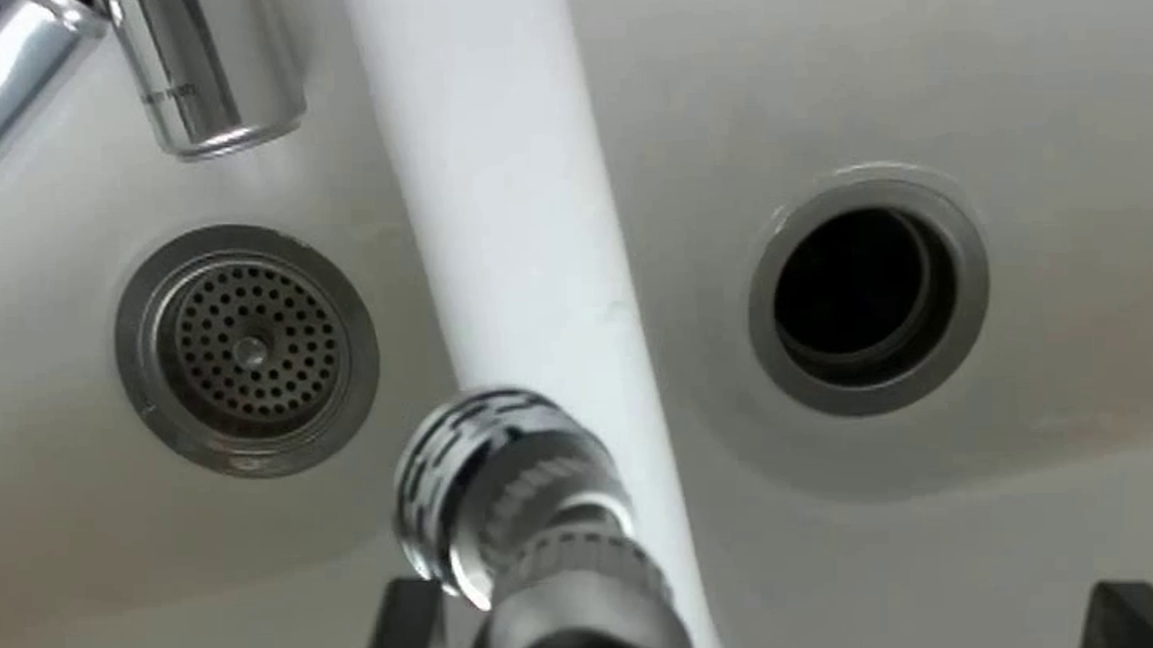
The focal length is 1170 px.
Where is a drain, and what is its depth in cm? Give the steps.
Location: (249, 359)
Edge pixels: (117, 351), (375, 351)
Size in pixels = 375 - 117 = 258 px
Physical size ≈ 11.4 cm
Distance from the camera = focal length · physical size / size in pixels = 1170 · 11.4 / 258 = 51.7 cm
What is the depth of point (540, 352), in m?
0.31
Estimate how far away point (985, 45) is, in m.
0.52
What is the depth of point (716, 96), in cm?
52.7
